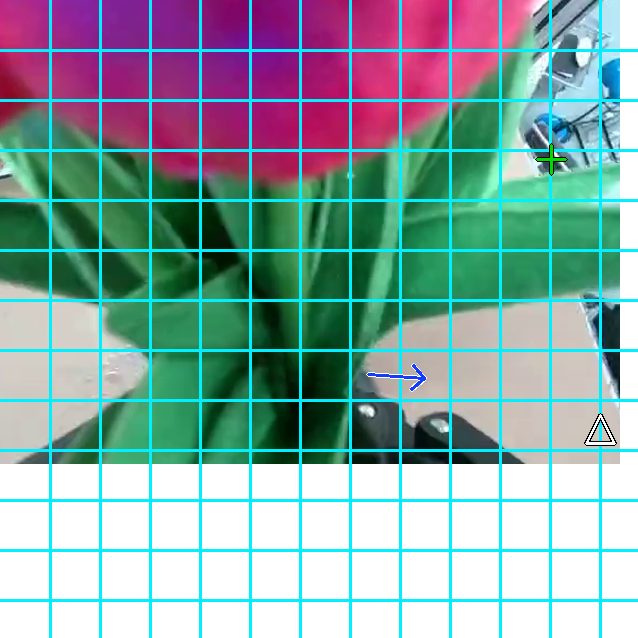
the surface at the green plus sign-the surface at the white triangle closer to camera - the surface at the white triangle
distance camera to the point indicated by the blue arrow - 663 millimetres
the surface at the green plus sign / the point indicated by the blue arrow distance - 1096 millimetres
